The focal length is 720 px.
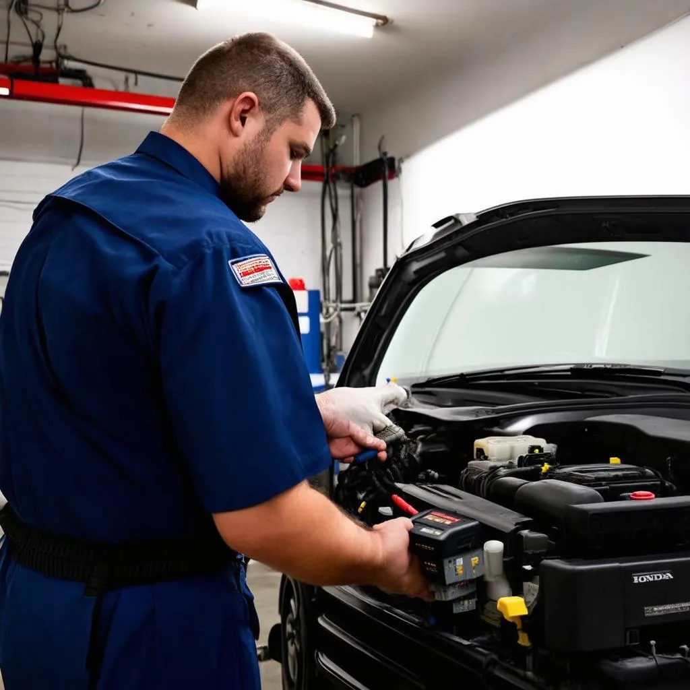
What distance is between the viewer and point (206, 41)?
6074mm

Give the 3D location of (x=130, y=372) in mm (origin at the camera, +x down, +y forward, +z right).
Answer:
(41, 1077, -320)

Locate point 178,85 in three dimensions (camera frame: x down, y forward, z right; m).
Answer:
(-2.49, 6.93, -1.59)

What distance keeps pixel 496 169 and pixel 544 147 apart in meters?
0.56

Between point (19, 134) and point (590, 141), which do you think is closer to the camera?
point (590, 141)

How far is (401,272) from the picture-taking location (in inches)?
102

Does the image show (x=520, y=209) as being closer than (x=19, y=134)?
Yes

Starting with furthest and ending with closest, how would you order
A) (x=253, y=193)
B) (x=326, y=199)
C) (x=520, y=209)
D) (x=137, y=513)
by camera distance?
(x=326, y=199) > (x=520, y=209) > (x=253, y=193) > (x=137, y=513)

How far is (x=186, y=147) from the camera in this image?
4.23ft

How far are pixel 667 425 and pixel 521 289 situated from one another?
109 centimetres

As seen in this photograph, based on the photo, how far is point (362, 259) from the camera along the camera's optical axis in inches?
309

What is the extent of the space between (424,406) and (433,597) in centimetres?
127

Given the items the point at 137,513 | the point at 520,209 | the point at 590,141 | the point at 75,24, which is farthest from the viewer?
the point at 75,24

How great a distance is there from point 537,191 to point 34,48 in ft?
14.2

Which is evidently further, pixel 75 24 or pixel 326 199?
pixel 326 199

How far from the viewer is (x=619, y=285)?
272cm

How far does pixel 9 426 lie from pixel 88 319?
0.94ft

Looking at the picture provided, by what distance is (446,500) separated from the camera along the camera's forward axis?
1.72 m

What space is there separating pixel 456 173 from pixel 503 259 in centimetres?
368

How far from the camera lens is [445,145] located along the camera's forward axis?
20.7 feet

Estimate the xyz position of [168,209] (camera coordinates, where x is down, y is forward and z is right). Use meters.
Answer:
(-0.21, 1.14, -0.28)

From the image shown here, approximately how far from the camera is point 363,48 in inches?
242

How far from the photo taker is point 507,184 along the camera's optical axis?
5.51 metres
